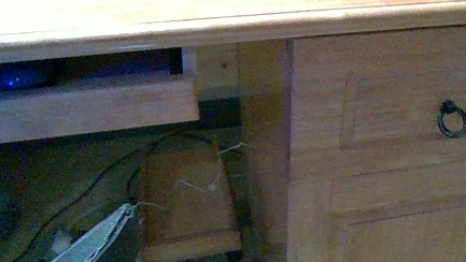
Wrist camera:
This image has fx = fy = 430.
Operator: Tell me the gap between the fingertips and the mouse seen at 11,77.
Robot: 38.6 cm
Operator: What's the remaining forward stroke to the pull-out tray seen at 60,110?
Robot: 27.0 cm
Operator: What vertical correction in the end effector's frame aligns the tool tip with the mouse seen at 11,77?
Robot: 8.7 cm down
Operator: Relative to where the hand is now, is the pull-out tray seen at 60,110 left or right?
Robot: left
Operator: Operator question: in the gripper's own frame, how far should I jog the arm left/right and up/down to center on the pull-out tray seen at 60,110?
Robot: 20.6 cm left and 11.4 cm down
